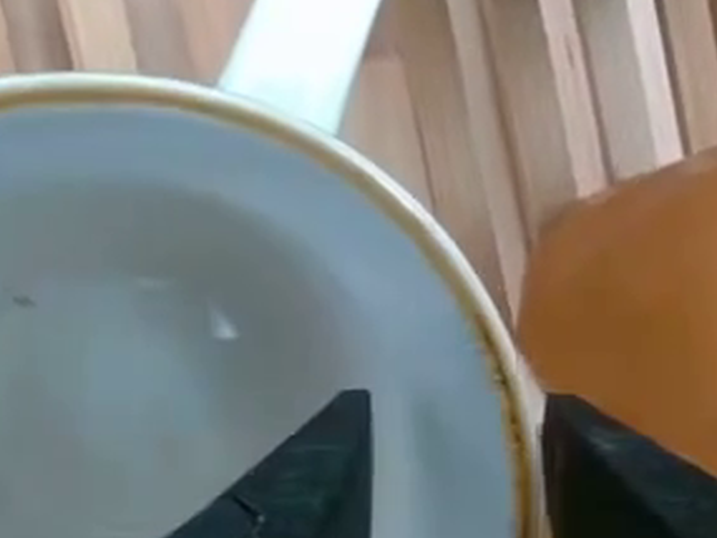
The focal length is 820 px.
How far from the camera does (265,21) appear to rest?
0.097 metres

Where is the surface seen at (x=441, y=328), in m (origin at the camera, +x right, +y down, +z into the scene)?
(0.010, 0.007, 0.096)

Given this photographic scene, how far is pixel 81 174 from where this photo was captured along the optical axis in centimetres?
9.7

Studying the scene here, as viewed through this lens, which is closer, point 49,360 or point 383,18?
point 49,360

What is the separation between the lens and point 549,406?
0.100m

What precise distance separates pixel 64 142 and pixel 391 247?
38mm

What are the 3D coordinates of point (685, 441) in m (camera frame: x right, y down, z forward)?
(0.062, 0.033, 0.151)

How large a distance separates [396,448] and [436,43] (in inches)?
5.72

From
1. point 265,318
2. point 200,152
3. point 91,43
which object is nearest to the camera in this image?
point 200,152

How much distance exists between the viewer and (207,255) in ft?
0.372

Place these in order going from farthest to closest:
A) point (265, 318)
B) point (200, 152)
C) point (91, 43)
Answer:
1. point (91, 43)
2. point (265, 318)
3. point (200, 152)

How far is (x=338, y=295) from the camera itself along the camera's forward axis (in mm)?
109

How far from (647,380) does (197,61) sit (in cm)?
13.4

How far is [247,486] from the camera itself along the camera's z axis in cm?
7.7

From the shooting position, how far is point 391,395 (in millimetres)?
110

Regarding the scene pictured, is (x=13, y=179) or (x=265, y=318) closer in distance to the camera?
(x=13, y=179)

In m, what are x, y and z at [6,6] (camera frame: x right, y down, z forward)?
(-0.084, -0.063, 0.198)

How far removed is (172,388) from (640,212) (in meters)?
0.108

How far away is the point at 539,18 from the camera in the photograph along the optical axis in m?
0.233

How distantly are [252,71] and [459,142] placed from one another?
13.7 cm

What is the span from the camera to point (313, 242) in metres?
0.104
